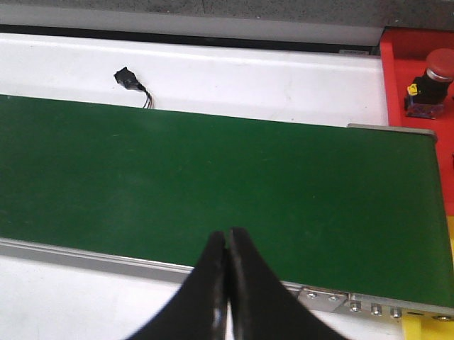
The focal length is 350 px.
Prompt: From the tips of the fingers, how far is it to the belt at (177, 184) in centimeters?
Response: 19.6 centimeters

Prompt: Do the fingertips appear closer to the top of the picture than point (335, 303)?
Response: yes

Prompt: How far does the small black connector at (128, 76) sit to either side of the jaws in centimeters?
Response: 12.7 centimeters to the left

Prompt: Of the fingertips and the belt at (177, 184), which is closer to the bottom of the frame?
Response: the fingertips

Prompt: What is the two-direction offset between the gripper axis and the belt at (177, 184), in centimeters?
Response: 4.4 centimeters to the left, then 5.5 centimeters down

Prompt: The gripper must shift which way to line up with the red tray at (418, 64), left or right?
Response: right

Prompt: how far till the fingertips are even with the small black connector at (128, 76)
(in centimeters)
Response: 37.0 centimeters

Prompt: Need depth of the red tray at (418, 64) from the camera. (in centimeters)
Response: 44.5 centimeters

